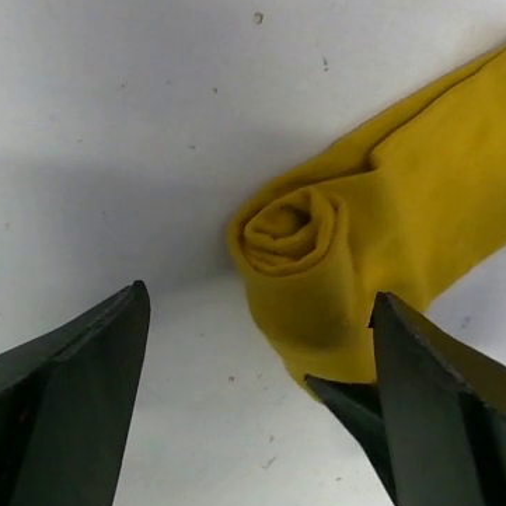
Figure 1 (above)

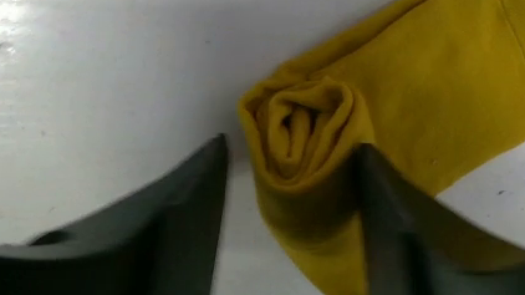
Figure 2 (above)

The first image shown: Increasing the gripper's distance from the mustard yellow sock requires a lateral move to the left.
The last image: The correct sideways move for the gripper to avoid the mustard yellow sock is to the left.
